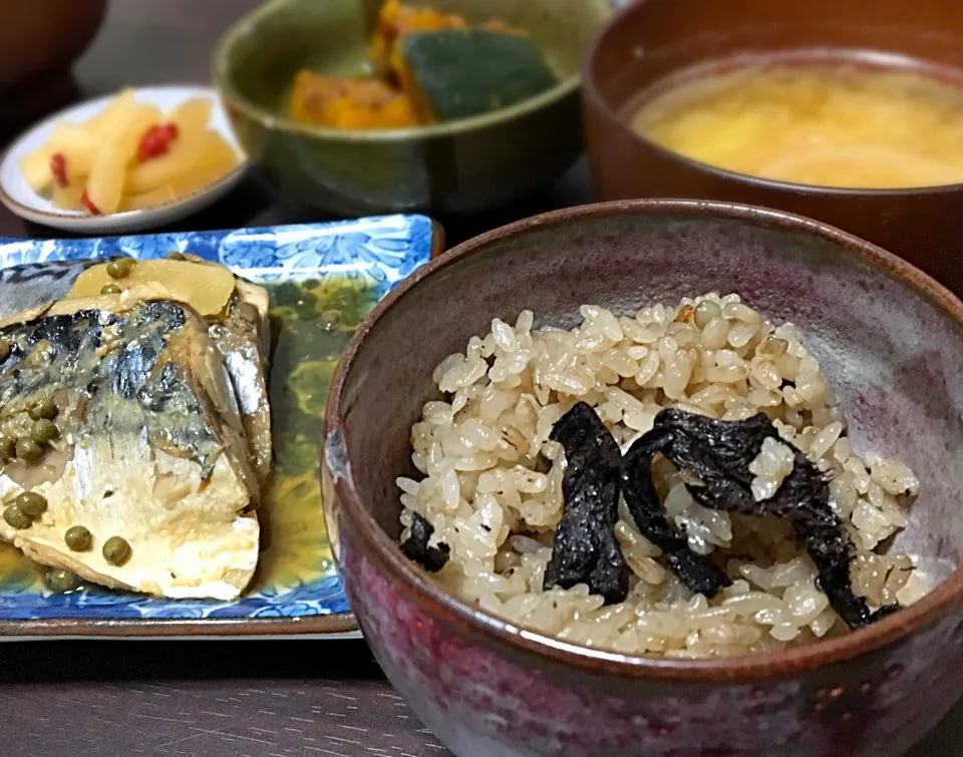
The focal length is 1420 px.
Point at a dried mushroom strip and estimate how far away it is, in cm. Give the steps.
Pixel: (734, 493)
Opposite edges: (662, 411), (895, 608)
Apparent size = √((895 - 662)² + (608 - 411)²) = 305 px
Real size ≈ 4.9 cm
Distance = focal length · real size / apparent size = 1420 · 4.9 / 305 = 22.8 cm
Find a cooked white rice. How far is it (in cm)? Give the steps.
Pixel: (630, 398)
Opposite edges: (413, 434), (935, 566)
Apparent size = √((935 - 413)² + (566 - 434)²) = 538 px
Real size ≈ 9.0 cm
Distance = focal length · real size / apparent size = 1420 · 9.0 / 538 = 23.8 cm
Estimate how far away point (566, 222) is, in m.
0.253
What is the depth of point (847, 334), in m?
0.250
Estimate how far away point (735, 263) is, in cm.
25.5
